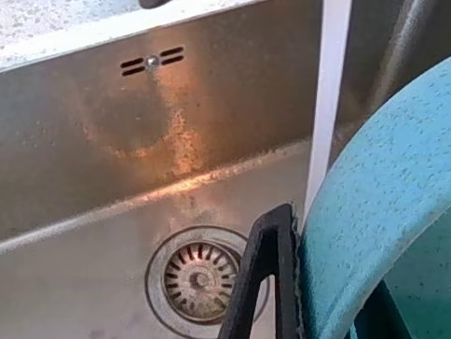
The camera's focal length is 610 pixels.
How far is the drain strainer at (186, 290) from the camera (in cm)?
63.2
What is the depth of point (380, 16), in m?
0.537
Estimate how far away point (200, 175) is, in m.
0.638
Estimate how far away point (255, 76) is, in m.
0.540
